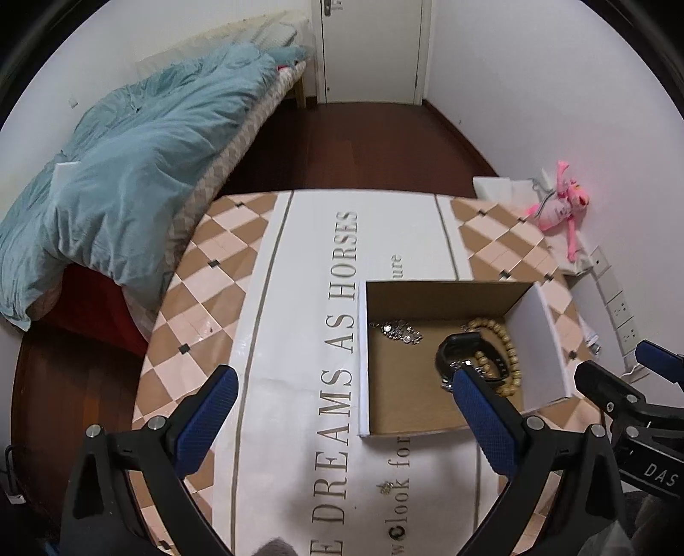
- I'd like to know the distance between the open cardboard box at pixel column 537, row 338 and the small silver earring at pixel column 387, row 488. In inches, please. Answer in JSON.
- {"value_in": 7.8}
- Which is the more faraway one, the black watch at pixel column 464, row 349 or the small silver earring at pixel column 387, row 488? Answer in JSON.
- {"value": "black watch"}
- Distance from the checkered cloth at pixel column 205, row 274 to the black watch at pixel column 464, row 349? In inches, please. Answer in JSON.
- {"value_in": 12.4}
- From this vantage point, how far off is the spot at column 207, row 294? In inches, please. Answer in JSON.
- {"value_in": 11.4}
- Could you work out the distance between the spot at column 518, row 273 and the spot at column 219, row 88? In inches, please. Answer in JSON.
- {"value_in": 33.1}
- Which is at less depth: the spot at column 234, row 218 or the checkered cloth at pixel column 205, row 274? Answer in JSON.
- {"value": "checkered cloth at pixel column 205, row 274"}
